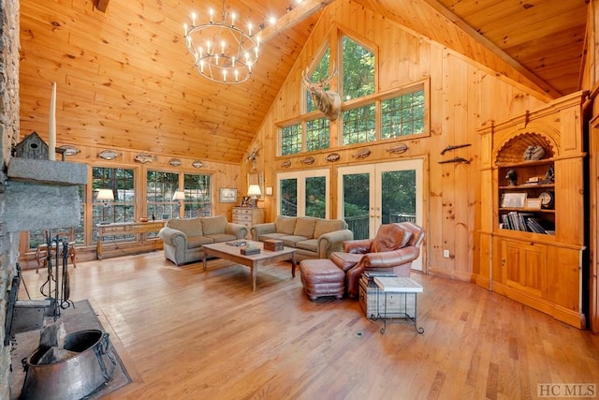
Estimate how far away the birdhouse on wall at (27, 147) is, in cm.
144.2
